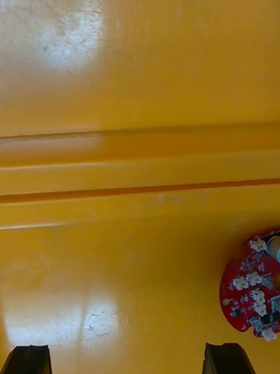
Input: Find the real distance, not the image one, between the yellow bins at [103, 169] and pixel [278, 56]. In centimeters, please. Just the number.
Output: 13.9
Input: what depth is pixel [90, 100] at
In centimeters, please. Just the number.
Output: 22.1
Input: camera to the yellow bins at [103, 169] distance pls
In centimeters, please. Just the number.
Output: 17.1
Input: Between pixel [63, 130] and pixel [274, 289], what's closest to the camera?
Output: pixel [63, 130]
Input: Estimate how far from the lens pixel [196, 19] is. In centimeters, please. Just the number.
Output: 21.1
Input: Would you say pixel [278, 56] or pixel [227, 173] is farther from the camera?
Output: pixel [278, 56]
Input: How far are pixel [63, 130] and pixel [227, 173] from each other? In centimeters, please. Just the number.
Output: 11.2
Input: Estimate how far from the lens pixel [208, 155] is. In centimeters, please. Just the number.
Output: 17.2
